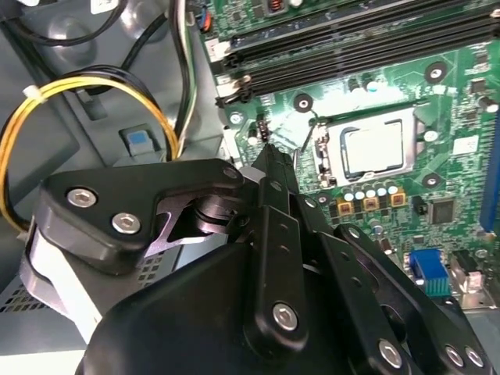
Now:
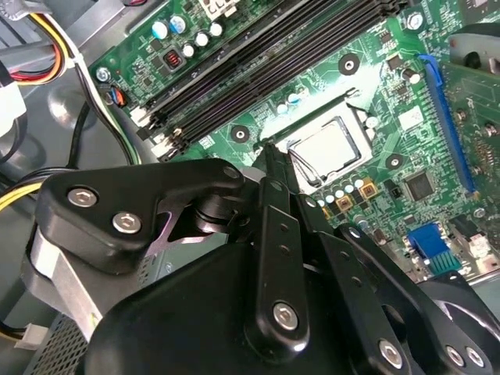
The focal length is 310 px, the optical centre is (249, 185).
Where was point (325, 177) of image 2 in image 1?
[362, 174]
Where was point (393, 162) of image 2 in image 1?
[429, 181]
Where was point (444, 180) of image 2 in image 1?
[466, 213]
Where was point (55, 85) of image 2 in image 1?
out of view
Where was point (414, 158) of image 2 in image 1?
[449, 184]
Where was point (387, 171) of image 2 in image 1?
[420, 187]
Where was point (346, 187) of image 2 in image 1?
[379, 190]
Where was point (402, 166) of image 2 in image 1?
[436, 187]
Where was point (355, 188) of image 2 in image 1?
[386, 193]
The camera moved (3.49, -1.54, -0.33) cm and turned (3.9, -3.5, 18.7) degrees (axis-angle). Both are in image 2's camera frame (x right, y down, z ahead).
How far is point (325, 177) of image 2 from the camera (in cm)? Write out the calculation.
Match in image 1: (362, 174)
Lens distortion: small
Without the rotation = (362, 174) rotated by (-3.9, 3.5, -18.7) degrees = (377, 155)
Disparity in x = 377 − 325 = 52 px
Pixels from centre = 377 − 249 = 128 px
Depth = (focal length × move right − pixels from centre × move ahead) ÷ disparity = (310 × 3.49 − 128 × (-0.33)) ÷ 52 = (1081.9 − (-42.24)) ÷ 52 = 1124.14 ÷ 52 = 21.6 cm
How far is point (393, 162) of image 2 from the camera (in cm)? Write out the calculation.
Match in image 1: (429, 181)
Lens distortion: small
Without the rotation = (429, 181) rotated by (-3.9, 3.5, -18.7) degrees = (446, 139)
Disparity in x = 446 − 393 = 53 px
Pixels from centre = 446 − 249 = 197 px
Depth = (focal length × move right − pixels from centre × move ahead) ÷ disparity = (310 × 3.49 − 197 × (-0.33)) ÷ 53 = (1081.9 − (-65.01)) ÷ 53 = 1146.91 ÷ 53 = 21.6 cm
